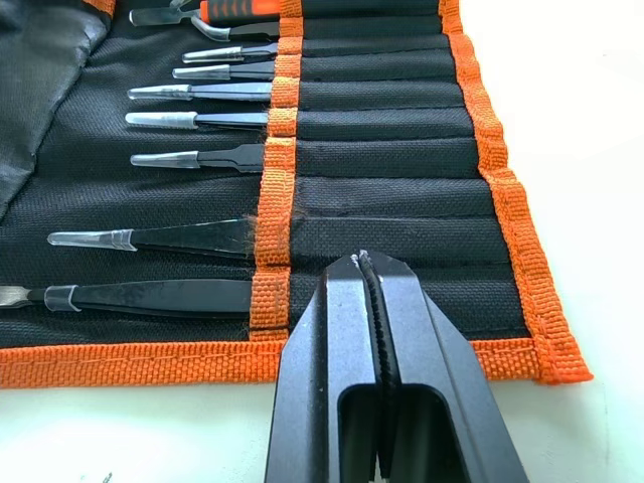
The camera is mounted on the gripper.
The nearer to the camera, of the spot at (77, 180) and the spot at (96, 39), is the spot at (77, 180).
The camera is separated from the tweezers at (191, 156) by 13 centimeters.
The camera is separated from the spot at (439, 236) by 11 centimeters.
